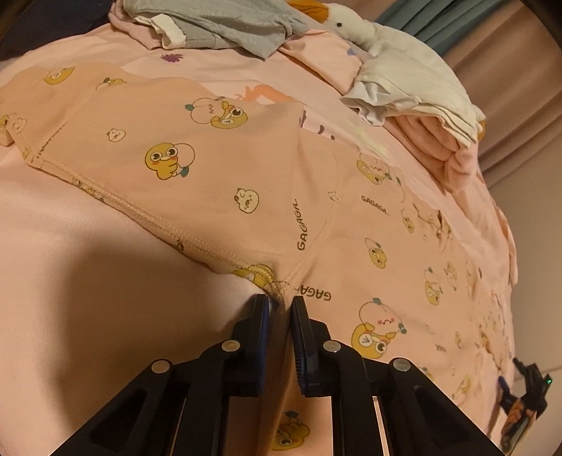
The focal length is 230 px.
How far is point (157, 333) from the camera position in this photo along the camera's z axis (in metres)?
0.08

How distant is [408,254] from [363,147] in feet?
0.43

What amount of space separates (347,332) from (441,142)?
1.240 feet

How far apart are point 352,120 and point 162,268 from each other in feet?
0.96

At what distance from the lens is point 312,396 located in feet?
0.20

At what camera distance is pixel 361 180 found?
209 millimetres

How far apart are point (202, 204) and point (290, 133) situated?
92 mm

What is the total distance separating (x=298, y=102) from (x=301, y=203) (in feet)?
0.37

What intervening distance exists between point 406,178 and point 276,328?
27.5 centimetres

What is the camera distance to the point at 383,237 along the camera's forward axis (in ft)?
0.60

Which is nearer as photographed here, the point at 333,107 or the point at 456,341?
the point at 456,341

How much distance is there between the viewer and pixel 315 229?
147 mm

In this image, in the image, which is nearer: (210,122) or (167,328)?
(167,328)

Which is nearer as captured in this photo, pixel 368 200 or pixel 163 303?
pixel 163 303

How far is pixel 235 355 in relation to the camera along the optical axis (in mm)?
69

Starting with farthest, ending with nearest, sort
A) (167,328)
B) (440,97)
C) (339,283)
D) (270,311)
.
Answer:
(440,97) > (339,283) > (270,311) > (167,328)

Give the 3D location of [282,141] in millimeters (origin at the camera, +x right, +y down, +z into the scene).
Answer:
(1, -61, 153)

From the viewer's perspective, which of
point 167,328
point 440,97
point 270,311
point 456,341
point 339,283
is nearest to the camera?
point 167,328

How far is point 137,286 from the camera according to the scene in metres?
0.08

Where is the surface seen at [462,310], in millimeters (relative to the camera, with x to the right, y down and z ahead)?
(246, 106, 221)

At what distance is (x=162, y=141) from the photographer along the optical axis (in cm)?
11.7

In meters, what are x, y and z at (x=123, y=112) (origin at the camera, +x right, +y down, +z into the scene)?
(-0.104, -0.080, 0.112)

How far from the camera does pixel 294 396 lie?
87 mm
